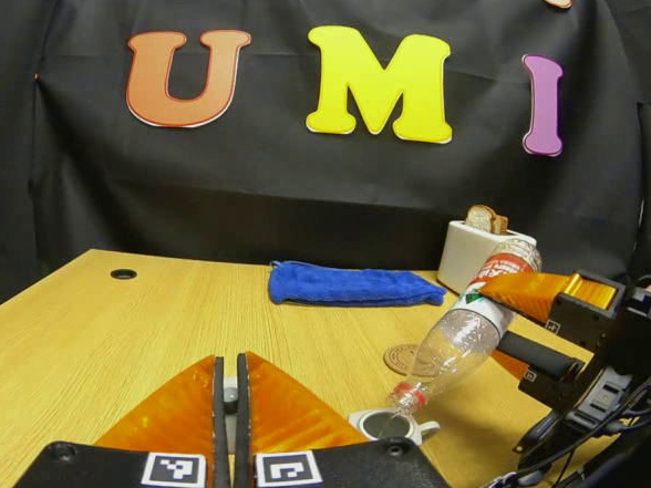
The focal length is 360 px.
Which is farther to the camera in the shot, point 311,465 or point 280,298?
point 280,298

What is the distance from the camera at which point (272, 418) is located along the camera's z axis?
0.104m

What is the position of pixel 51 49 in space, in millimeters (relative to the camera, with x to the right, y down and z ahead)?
(-663, -568, 562)

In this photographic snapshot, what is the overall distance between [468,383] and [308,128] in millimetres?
625

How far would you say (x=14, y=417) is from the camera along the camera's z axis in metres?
0.183

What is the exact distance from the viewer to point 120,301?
18.74 inches

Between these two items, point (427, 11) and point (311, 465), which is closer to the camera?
point (311, 465)

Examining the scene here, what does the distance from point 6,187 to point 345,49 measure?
877 millimetres

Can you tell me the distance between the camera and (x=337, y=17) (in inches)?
27.05

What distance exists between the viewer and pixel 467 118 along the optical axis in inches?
29.39

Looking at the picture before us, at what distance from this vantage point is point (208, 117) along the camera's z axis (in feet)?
2.296

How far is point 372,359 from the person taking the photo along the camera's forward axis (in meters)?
0.450

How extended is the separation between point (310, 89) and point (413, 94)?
0.782ft

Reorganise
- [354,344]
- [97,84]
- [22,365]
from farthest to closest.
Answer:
1. [97,84]
2. [354,344]
3. [22,365]

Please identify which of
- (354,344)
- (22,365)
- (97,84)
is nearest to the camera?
(22,365)

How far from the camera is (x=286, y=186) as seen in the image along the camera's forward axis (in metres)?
0.733

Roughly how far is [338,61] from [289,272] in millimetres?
538

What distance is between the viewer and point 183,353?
386 mm

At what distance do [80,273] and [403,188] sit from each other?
69.3cm

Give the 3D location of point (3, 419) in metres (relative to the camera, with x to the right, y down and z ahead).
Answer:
(-0.256, 0.191, 0.173)

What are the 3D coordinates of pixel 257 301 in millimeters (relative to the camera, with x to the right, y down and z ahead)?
(-112, 112, 584)

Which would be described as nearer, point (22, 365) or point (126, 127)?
point (22, 365)

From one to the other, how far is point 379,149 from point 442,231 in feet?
0.846
